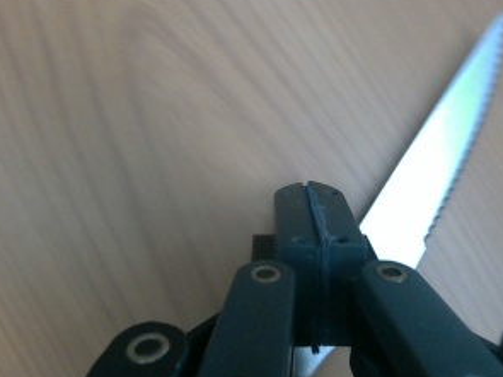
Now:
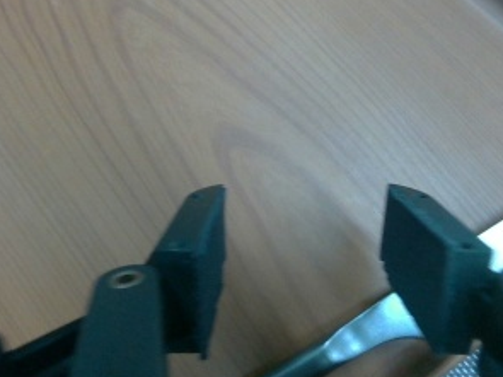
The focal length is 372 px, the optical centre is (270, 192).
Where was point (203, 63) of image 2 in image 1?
[247, 140]
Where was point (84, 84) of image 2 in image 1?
[76, 137]
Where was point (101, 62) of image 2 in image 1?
[103, 109]
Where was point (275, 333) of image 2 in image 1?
out of view
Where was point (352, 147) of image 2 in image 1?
hidden
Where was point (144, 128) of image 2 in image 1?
[155, 219]
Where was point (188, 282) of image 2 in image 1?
on the gripper
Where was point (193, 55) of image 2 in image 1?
[234, 124]
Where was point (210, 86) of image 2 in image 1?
[253, 174]
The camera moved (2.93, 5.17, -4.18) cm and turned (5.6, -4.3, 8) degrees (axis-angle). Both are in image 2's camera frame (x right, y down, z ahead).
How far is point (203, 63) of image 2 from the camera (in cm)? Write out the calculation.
Match in image 1: (247, 140)
Lens distortion: small
With the camera's turn undone = (247, 140) rotated by (-5.6, 4.3, -8) degrees = (271, 178)
Parallax in y = 178 - 63 = 115 px
Pixels from centre = 178 - 192 = -14 px
Depth = (focal length · move down - pixels from centre · move ahead) / parallax = (372 · 5.17 - (-14) · (-4.18)) / 115 = (1923.24 - 58.52) / 115 = 1864.72 / 115 = 16.2 cm
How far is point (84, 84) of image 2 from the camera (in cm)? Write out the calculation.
Match in image 1: (76, 137)
Lens distortion: small
With the camera's turn undone = (76, 137) rotated by (-5.6, 4.3, -8) degrees = (108, 199)
Parallax in y = 199 - 84 = 115 px
Pixels from centre = 199 - 192 = 7 px
Depth = (focal length · move down - pixels from centre · move ahead) / parallax = (372 · 5.17 - 7 · (-4.18)) / 115 = (1923.24 - (-29.26)) / 115 = 1952.5 / 115 = 17.0 cm
